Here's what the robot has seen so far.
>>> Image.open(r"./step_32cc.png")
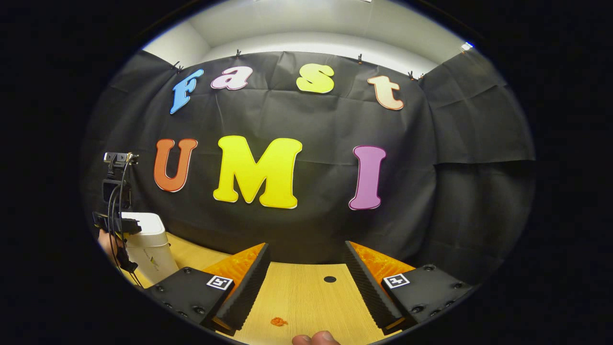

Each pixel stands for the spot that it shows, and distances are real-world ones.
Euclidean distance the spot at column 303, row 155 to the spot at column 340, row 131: 20.5 cm.
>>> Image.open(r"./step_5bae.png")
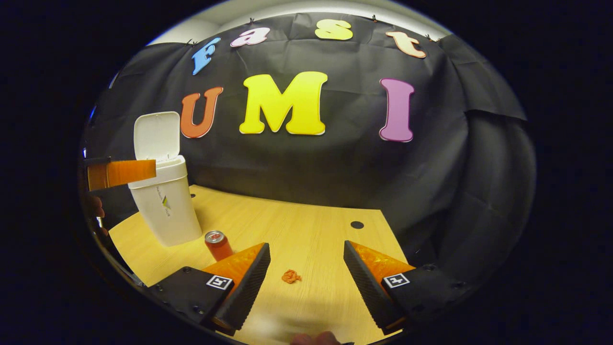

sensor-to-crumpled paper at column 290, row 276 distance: 31.1 cm.
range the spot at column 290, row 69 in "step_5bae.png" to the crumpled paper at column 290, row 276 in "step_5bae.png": 82.0 cm.
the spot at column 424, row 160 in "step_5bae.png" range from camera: 53.2 cm.
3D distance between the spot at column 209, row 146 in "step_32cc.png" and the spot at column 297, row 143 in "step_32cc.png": 39.4 cm.
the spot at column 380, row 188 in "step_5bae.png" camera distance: 61.6 cm.
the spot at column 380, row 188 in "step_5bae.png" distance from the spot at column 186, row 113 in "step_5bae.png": 108.6 cm.
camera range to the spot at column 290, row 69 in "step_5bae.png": 49.0 cm.
